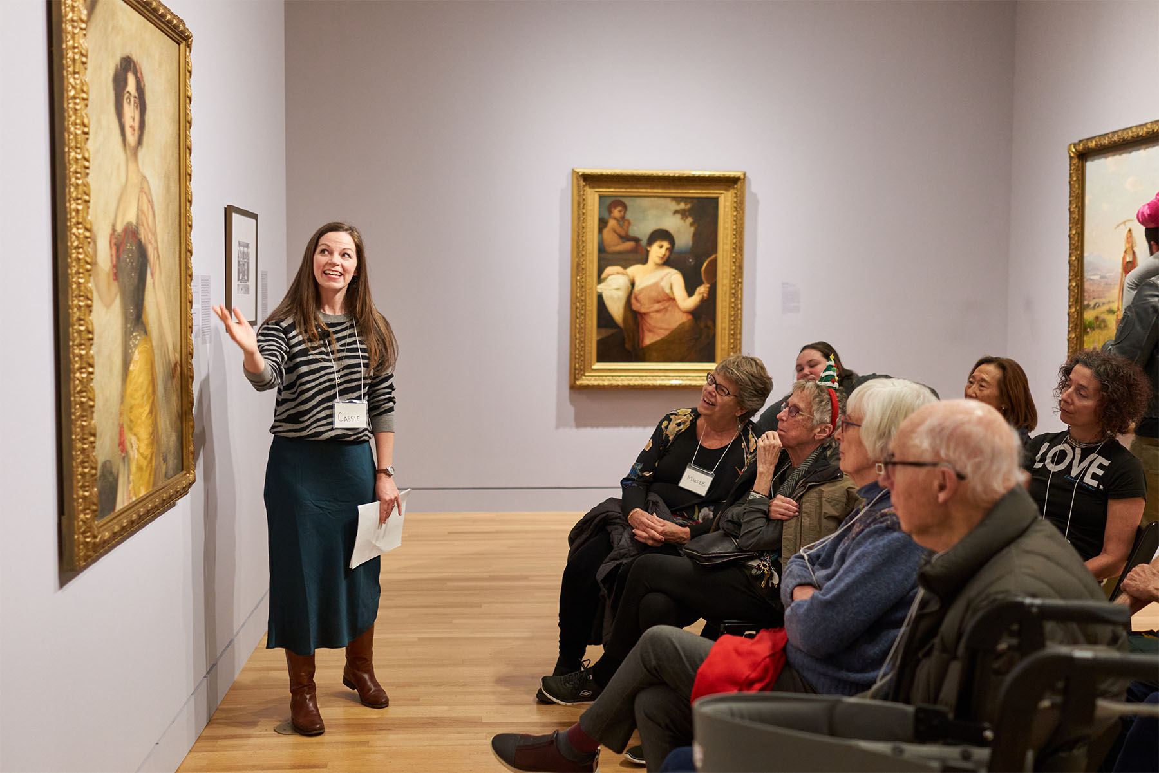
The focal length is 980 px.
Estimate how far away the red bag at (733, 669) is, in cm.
270.5
